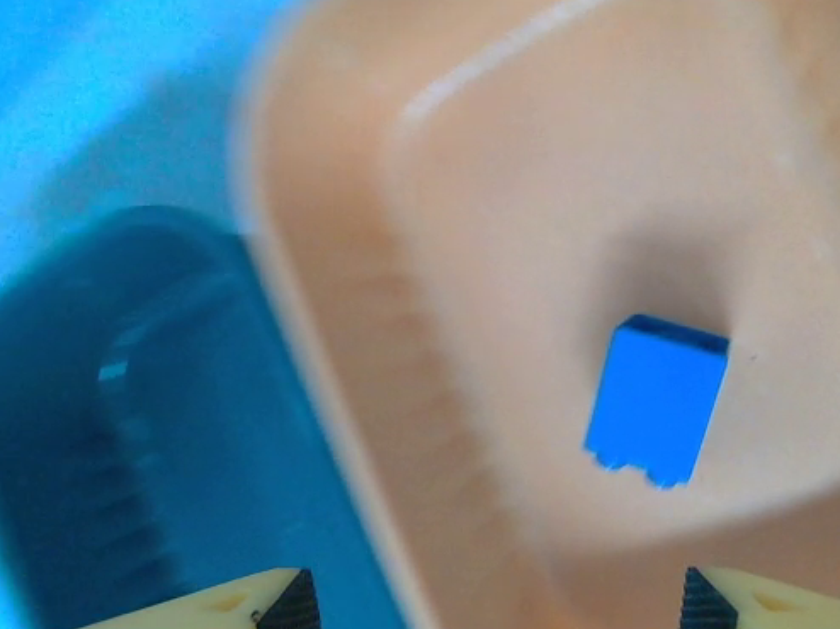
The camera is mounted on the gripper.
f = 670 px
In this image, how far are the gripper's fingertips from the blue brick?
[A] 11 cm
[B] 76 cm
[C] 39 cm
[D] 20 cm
[A] 11 cm
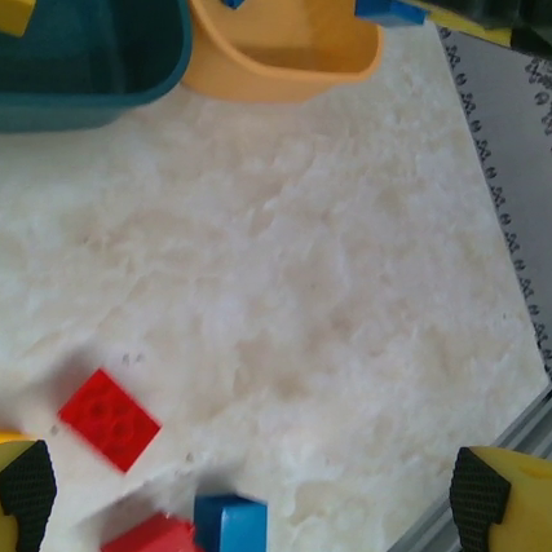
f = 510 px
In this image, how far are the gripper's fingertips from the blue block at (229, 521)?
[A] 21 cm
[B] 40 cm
[A] 21 cm
